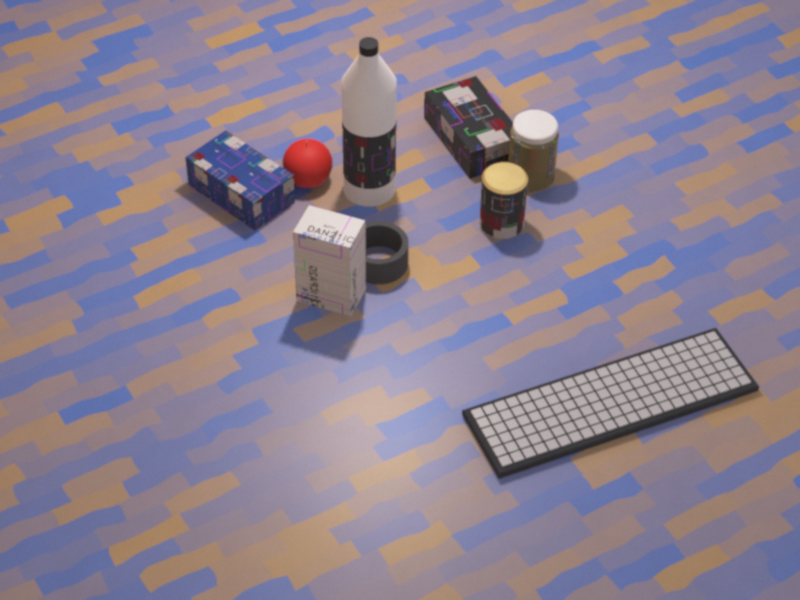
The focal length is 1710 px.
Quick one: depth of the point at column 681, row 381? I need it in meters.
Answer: 2.58m
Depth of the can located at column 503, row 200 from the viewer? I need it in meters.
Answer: 2.74m
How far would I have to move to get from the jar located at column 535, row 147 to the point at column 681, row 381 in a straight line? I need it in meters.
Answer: 0.48m
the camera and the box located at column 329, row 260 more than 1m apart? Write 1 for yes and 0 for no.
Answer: 1
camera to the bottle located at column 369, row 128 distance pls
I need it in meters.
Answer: 2.73m
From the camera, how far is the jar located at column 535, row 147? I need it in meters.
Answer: 2.81m
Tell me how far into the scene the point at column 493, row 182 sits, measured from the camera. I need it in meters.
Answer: 2.74m
